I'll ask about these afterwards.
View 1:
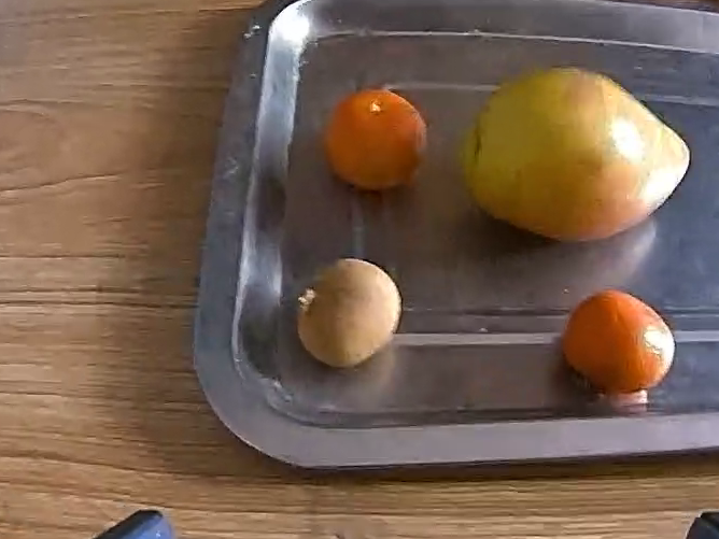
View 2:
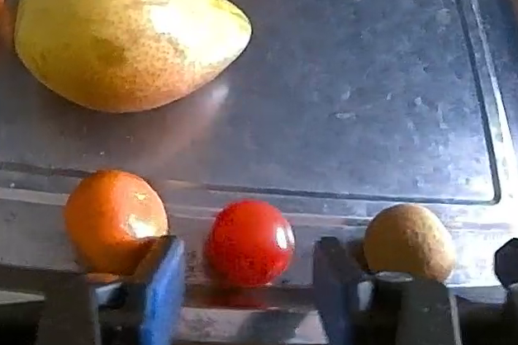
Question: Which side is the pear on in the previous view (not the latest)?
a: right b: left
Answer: a: right

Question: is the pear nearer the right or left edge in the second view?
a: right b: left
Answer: b: left

